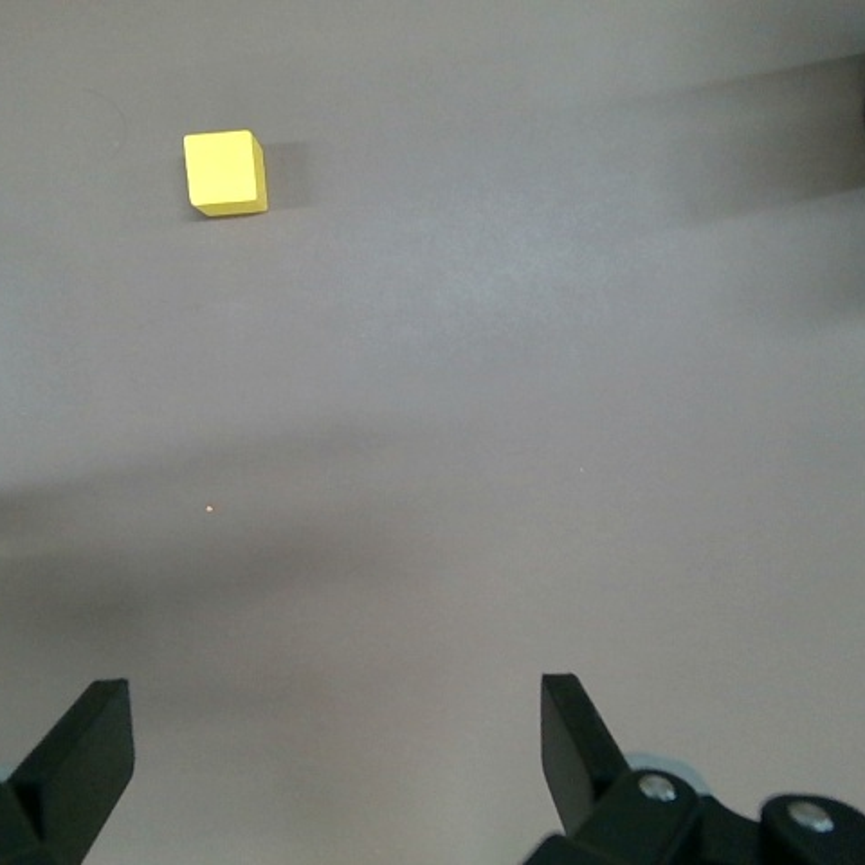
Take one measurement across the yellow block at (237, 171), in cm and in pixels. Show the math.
Real span ≈ 5.4 cm
Endpoints: (188, 177), (264, 169)
Span in the image = √((264 − 188)² + (177 − 169)²) = 76 px
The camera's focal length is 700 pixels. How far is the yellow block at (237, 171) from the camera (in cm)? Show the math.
Depth = focal length × real span / span in the image = 700 × 5.4 / 76 = 49.7 cm
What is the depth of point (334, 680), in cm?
60.8
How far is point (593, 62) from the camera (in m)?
0.536
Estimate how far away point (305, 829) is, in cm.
62.9
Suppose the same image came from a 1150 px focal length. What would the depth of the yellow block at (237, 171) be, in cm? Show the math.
Depth = focal length × real span / span in the image = 1150 × 5.4 / 76 = 81.7 cm
